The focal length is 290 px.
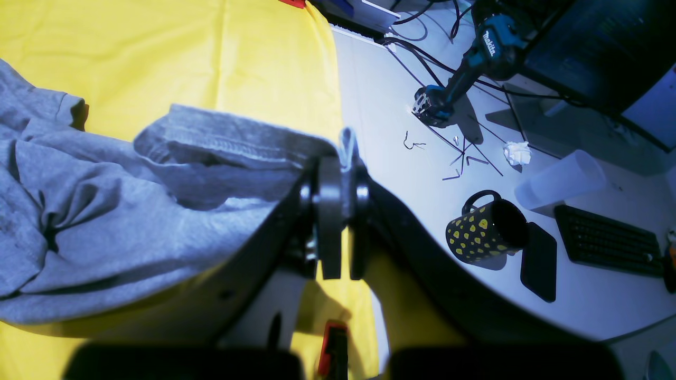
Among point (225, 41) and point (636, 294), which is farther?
point (636, 294)

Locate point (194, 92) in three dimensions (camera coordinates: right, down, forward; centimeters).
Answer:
(-21.4, -14.5, 42.6)

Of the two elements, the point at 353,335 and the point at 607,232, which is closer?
the point at 353,335

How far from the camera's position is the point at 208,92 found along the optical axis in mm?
436

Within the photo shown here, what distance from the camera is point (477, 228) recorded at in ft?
1.436

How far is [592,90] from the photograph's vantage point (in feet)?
1.914

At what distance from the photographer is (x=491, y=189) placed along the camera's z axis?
627 millimetres

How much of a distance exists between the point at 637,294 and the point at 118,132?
3.642 feet

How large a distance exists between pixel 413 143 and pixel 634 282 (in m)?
0.685

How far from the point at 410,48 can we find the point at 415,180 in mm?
402

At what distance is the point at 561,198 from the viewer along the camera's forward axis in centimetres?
60.5

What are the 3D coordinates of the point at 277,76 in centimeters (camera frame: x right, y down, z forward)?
(-10.9, -20.0, 50.7)

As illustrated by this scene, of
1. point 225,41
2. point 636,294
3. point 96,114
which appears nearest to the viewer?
point 96,114

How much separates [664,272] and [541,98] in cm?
60.7

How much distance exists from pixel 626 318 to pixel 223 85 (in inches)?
37.49

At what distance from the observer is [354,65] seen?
61.4cm

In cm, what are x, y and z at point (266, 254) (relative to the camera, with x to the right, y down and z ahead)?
(-1.8, 1.5, 7.0)

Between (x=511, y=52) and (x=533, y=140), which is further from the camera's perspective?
(x=533, y=140)

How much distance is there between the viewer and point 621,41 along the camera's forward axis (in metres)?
0.514

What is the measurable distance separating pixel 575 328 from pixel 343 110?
0.608 meters

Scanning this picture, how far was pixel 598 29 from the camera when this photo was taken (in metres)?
0.494

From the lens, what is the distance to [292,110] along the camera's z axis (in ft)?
1.603

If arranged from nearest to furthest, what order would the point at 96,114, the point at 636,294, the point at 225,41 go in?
the point at 96,114 < the point at 225,41 < the point at 636,294
